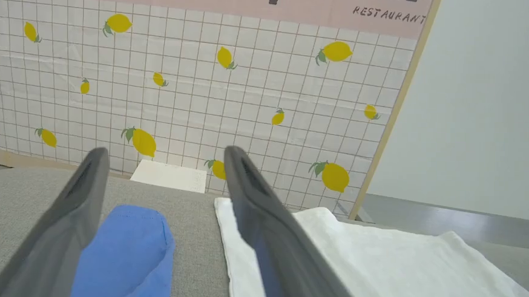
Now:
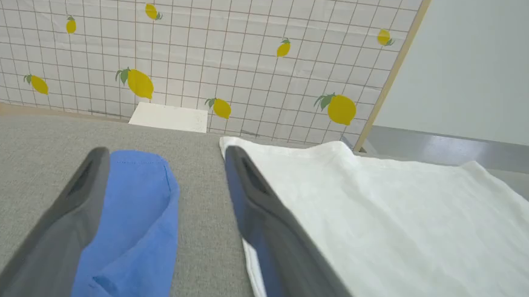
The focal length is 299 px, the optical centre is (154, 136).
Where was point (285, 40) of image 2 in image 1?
[280, 110]
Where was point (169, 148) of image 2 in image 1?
[168, 206]
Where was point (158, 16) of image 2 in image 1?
[165, 83]
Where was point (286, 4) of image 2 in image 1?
[279, 79]
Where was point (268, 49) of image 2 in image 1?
[264, 117]
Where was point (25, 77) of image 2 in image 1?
[37, 130]
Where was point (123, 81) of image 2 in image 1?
[128, 139]
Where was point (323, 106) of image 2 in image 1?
[317, 173]
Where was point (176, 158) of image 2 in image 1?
[173, 215]
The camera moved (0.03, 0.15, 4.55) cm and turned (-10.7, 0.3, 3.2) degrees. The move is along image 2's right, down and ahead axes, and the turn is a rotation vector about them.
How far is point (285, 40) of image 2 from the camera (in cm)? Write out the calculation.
In image 1: (280, 110)
Lens distortion: small
Without the rotation = (280, 110) rotated by (10.7, -0.3, -3.2) degrees = (279, 45)
Shift in x = 279 - 285 = -6 px, too small to triangulate
Depth ≈ 78.9 cm
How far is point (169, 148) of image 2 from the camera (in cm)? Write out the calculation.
In image 1: (168, 206)
Lens distortion: small
Without the rotation = (168, 206) rotated by (10.7, -0.3, -3.2) degrees = (168, 148)
Shift in x = 168 - 169 = -1 px, too small to triangulate
Depth ≈ 38.2 cm
